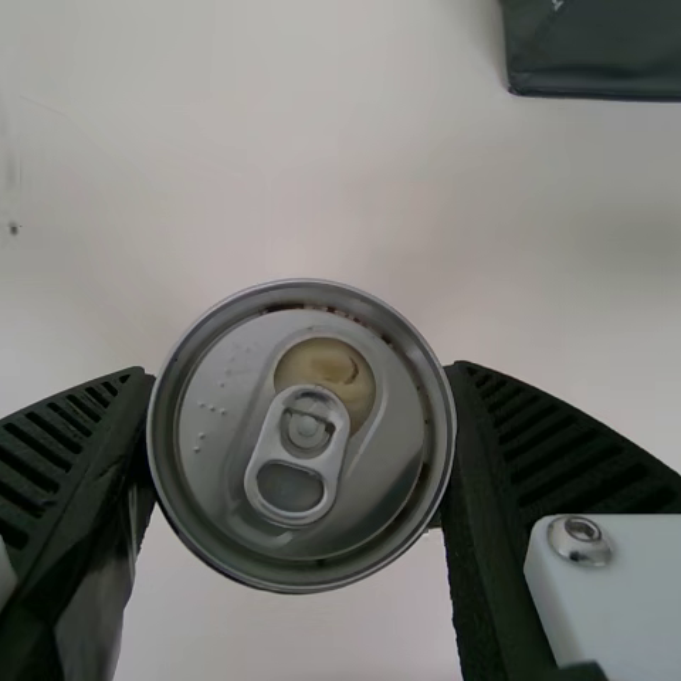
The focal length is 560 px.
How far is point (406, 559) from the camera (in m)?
0.35
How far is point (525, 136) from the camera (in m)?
0.43
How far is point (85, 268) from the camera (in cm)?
34.6
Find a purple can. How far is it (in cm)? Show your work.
Pixel: (304, 481)
Opposite edges: (301, 280), (301, 592)
Apparent size = 592 - 280 = 312 px
Real size ≈ 5.8 cm
Depth = focal length · real size / apparent size = 560 · 5.8 / 312 = 10.4 cm
